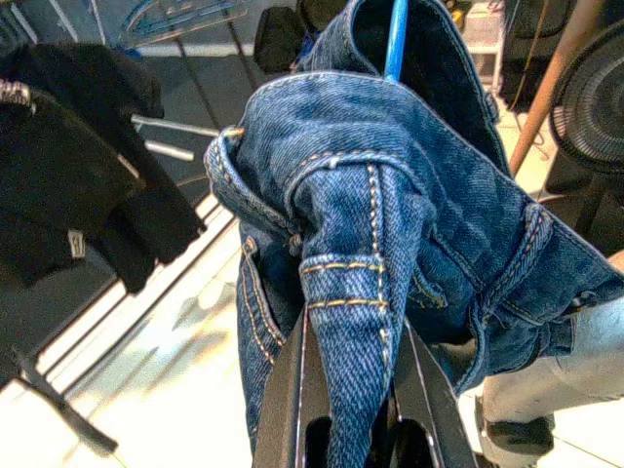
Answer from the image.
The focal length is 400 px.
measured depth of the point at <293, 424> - 0.062m
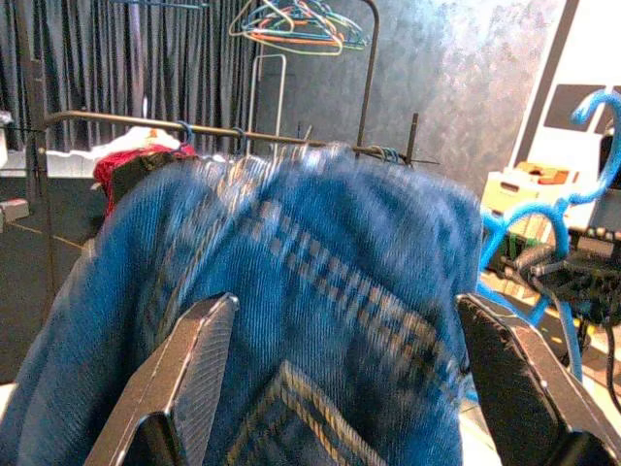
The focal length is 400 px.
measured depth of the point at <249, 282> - 0.120m
